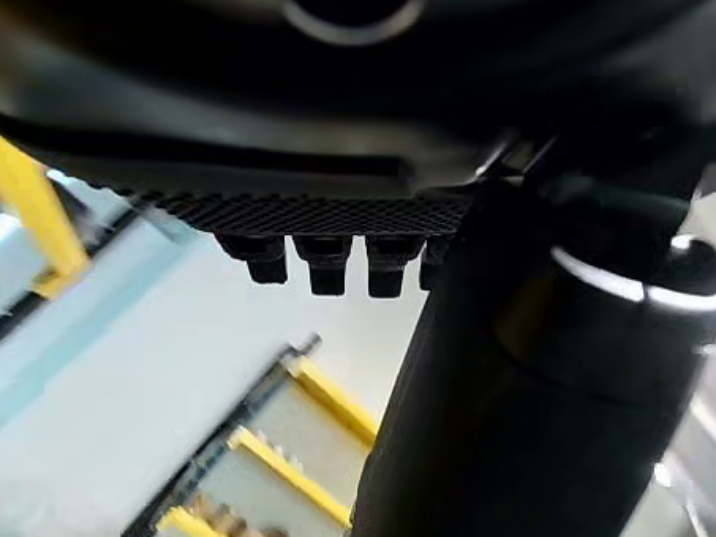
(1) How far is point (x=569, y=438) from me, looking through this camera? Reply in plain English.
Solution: Maybe 0.057 metres.
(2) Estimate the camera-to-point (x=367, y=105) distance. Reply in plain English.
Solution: Roughly 0.051 metres.
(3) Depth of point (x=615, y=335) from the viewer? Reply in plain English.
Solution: Point (x=615, y=335) sits about 0.053 metres away.
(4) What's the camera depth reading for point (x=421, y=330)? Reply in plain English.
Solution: 0.069 metres from the camera.
